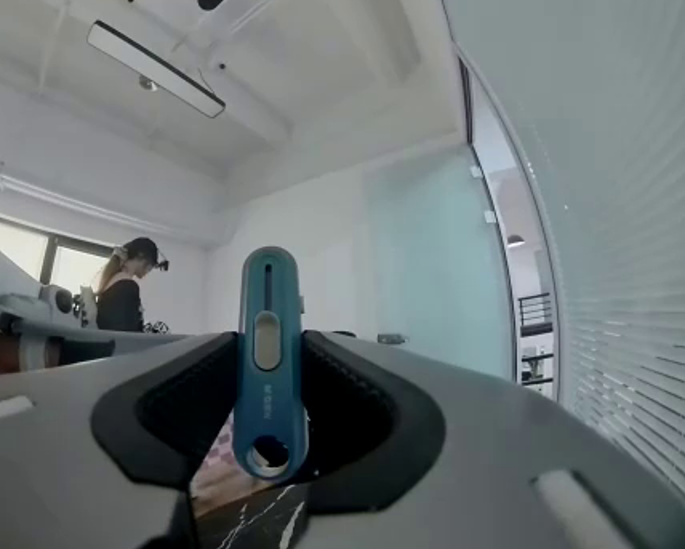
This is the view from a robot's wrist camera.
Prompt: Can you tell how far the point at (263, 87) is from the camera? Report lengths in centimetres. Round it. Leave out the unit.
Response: 205

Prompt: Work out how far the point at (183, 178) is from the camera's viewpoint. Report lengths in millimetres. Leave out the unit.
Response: 2581

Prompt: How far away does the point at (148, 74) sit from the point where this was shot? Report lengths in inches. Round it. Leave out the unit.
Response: 39

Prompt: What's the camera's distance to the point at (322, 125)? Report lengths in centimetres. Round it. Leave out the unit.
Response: 253

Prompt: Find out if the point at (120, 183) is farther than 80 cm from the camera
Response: yep

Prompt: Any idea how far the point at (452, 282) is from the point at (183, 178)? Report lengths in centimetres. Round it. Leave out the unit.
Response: 330

